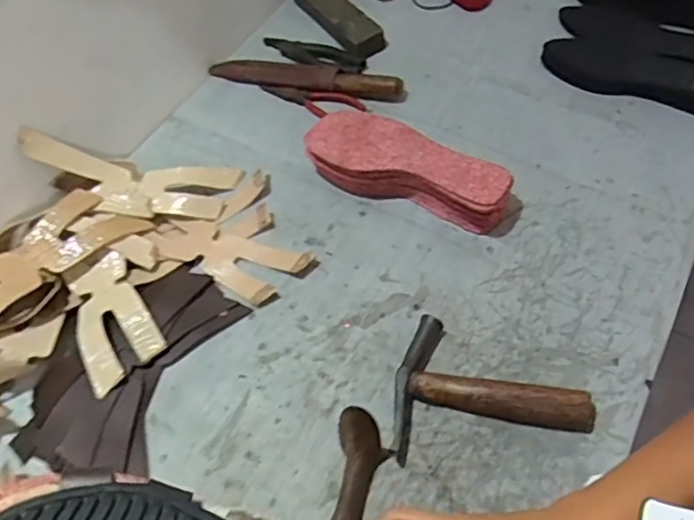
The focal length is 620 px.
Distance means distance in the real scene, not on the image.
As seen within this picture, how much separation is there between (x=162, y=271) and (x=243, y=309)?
109 mm

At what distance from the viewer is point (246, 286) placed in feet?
2.297

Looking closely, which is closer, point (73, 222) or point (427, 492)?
point (427, 492)

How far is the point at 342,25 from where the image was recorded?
2.898 feet

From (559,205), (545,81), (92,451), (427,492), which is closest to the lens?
(427,492)

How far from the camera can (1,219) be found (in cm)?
72.9

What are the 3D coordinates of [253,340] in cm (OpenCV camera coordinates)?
(-9.6, 8.4, 67.5)

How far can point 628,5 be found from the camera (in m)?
0.829

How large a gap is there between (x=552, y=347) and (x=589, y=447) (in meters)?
0.103

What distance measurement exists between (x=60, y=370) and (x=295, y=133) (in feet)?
1.281

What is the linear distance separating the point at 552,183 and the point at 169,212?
45.8 centimetres

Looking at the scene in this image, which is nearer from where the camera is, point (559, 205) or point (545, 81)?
point (559, 205)

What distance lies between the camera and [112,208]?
74.9cm

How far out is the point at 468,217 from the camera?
2.272 ft

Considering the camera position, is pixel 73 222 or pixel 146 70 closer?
pixel 73 222

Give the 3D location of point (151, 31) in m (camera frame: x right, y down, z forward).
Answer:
(-0.252, -0.300, 0.833)

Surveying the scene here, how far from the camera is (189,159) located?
32.76 inches

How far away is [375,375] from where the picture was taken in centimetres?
62.5

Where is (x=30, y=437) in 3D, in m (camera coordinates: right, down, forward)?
(-0.297, 0.167, 0.643)

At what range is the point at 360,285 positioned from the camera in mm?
688

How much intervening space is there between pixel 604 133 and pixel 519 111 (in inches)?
4.44

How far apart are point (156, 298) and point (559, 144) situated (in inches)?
19.97

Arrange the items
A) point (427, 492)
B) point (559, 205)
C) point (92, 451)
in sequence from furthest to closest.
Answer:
point (559, 205)
point (92, 451)
point (427, 492)
